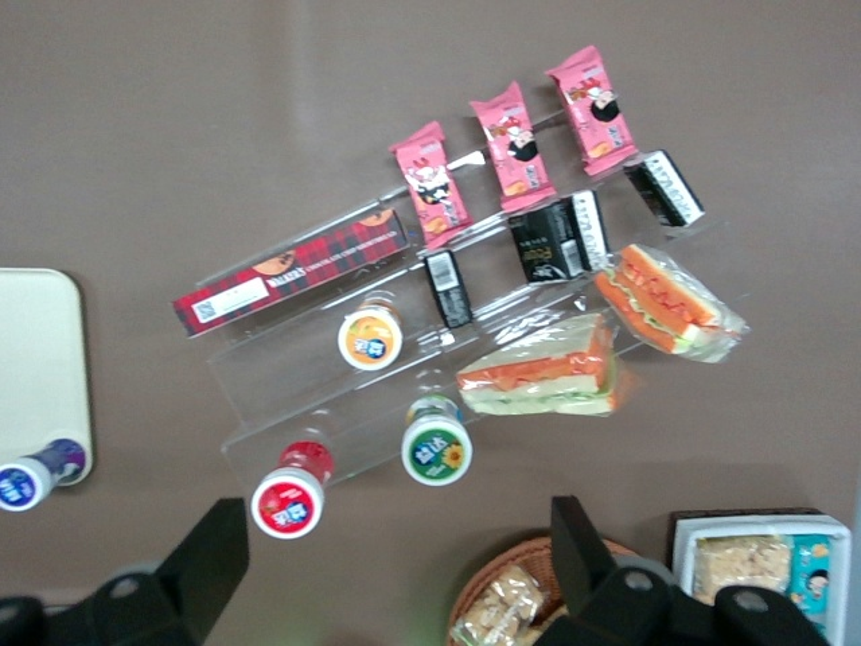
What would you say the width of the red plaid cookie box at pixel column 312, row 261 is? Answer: 4.3 cm
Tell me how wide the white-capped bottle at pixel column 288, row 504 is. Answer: 5.1 cm
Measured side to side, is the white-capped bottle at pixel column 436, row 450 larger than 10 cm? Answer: nope
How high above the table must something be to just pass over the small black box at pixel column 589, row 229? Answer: 14.6 cm
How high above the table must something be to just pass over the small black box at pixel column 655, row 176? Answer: 14.5 cm
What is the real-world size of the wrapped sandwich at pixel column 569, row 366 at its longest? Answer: 12.4 cm
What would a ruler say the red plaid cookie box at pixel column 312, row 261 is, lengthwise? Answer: 23.5 cm
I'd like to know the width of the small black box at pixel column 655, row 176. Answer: 3.8 cm
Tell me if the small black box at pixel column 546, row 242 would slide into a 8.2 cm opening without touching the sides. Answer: yep
